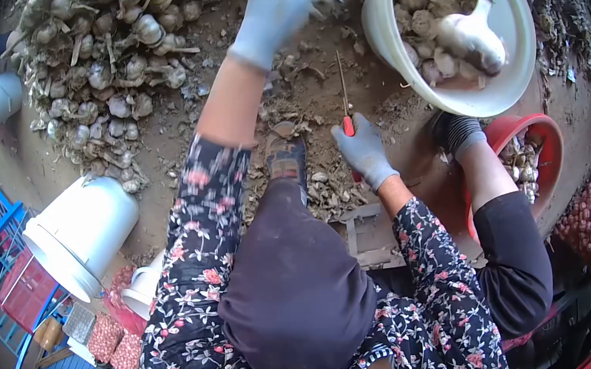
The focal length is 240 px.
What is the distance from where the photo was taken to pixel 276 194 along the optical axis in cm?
32.7

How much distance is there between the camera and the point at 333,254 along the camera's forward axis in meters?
0.206

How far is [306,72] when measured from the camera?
0.446m

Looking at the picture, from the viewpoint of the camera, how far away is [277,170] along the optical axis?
523 millimetres

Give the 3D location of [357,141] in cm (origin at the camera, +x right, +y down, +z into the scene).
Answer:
(9.8, -6.7, 36.2)

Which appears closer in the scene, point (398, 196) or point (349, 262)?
point (349, 262)

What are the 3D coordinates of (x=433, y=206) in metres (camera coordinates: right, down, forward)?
(0.394, 0.063, 0.598)

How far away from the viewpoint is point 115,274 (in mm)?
910

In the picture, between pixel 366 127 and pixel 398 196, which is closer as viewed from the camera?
pixel 398 196

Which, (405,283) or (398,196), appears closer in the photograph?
(398,196)

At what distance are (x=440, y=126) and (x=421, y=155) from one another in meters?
0.099

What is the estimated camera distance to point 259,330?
138mm

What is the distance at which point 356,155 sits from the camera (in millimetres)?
362

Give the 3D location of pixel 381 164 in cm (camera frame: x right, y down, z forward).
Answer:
(13.1, -3.0, 35.0)

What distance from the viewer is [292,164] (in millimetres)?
504

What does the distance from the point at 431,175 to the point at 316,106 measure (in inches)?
13.76

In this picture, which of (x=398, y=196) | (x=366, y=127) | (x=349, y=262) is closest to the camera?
(x=349, y=262)

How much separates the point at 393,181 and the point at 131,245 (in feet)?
3.668

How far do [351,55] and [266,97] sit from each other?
199 mm

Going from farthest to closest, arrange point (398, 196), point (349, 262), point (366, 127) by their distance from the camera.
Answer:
point (366, 127) → point (398, 196) → point (349, 262)

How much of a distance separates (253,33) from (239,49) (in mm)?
22

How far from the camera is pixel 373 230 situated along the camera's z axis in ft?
2.248

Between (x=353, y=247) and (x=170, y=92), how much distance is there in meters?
0.608
